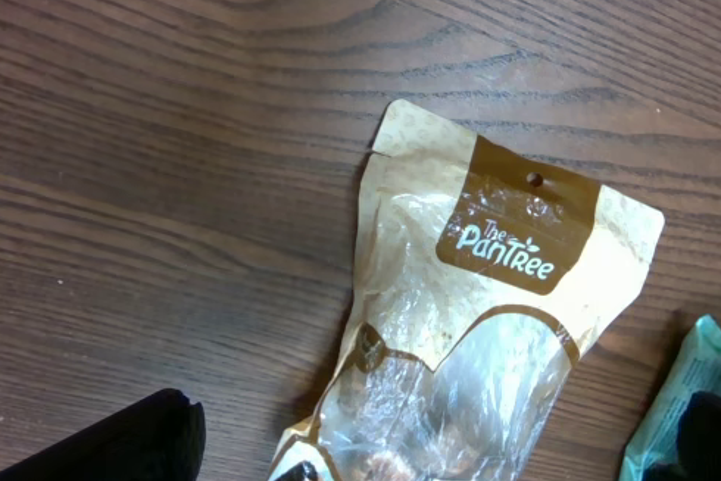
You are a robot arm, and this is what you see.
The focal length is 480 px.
The off-center distance of the bag at (505, 247) from the gripper centerline is 38 millimetres right.
Counting only the direction the gripper points, the bag at (505, 247) is ahead of the jaw tips by 132 millimetres.
